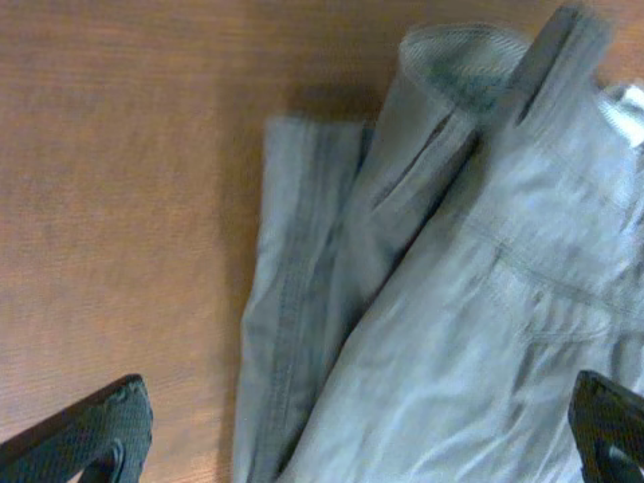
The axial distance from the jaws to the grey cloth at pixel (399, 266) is 121 millimeters.
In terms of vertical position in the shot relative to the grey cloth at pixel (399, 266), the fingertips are further down.
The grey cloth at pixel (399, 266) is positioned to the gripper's right.
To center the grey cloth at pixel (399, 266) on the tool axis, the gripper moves 18 millimeters right and 35 millimeters down.
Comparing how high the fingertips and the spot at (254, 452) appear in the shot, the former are higher.
